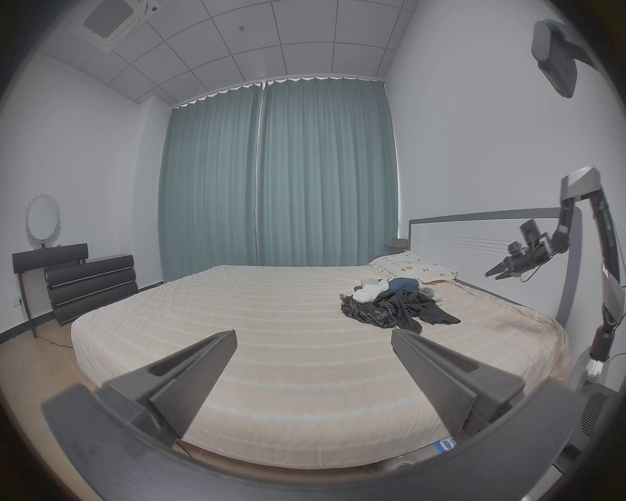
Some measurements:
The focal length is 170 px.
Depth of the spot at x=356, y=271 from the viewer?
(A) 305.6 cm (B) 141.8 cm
(B) 141.8 cm
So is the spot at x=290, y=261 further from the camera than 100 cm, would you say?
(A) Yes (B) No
(A) Yes
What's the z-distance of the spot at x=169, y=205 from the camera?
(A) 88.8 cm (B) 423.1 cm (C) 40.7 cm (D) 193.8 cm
(D) 193.8 cm
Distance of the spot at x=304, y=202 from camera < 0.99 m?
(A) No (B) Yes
(A) No
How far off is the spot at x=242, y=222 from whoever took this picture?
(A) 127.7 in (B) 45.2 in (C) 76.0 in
(C) 76.0 in
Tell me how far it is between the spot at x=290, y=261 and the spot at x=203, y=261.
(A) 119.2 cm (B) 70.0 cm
(A) 119.2 cm
